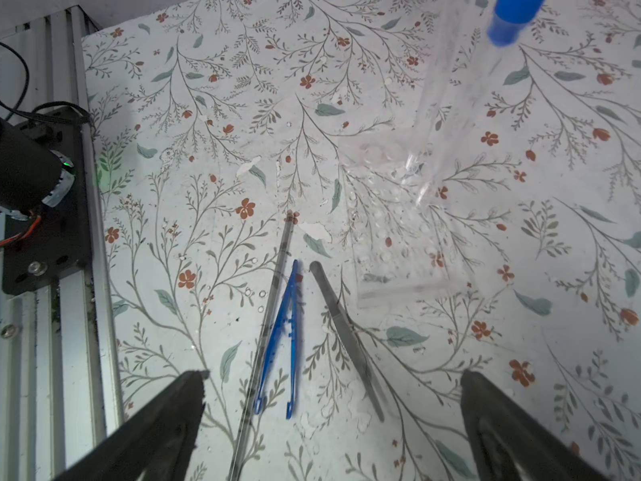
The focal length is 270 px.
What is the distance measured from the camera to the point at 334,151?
272 mm

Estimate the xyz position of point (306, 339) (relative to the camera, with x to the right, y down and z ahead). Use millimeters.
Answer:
(-10, 72, 213)

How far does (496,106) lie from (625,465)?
287 millimetres

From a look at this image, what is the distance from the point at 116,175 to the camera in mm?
290

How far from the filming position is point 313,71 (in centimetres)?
31.6

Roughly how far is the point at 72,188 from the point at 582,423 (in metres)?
0.463

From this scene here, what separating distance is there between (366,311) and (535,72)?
31.1 cm

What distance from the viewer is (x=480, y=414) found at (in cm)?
8.2

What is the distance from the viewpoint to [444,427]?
183 millimetres

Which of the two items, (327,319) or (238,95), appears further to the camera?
(238,95)

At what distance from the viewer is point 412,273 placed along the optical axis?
0.725ft

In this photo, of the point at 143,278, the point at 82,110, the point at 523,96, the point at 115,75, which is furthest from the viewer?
the point at 115,75

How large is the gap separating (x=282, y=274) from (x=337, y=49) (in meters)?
0.270

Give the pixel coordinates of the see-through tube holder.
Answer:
[400, 233]

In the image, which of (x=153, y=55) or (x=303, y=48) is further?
(x=153, y=55)

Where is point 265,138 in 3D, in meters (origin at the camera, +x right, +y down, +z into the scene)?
(-0.058, -0.103, 0.288)

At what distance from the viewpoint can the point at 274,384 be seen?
0.671 feet

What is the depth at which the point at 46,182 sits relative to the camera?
261 mm

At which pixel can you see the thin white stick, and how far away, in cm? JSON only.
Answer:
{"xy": [265, 332], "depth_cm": 21.7}

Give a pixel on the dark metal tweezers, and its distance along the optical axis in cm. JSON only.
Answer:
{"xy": [346, 329], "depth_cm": 20.4}
